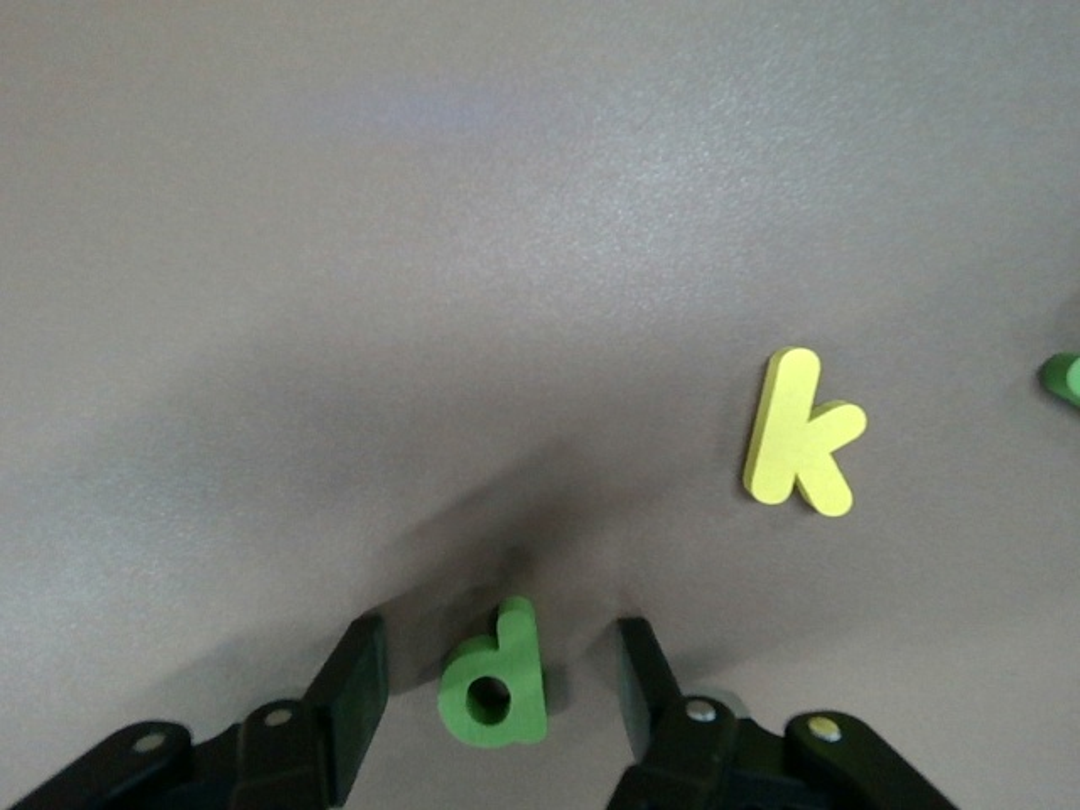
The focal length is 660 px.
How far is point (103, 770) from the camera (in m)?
0.098
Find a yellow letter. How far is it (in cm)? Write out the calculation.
Location: (797, 437)
Edges: (756, 420), (852, 439)
Span in the image = √((852 − 756)² + (439 − 420)²) = 98 px
Real span ≈ 2.0 cm
Distance from the camera = focal length × real span ÷ span in the image = 660 × 2.0 ÷ 98 = 13.5 cm
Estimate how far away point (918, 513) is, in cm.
14.5
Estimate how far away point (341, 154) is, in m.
0.138
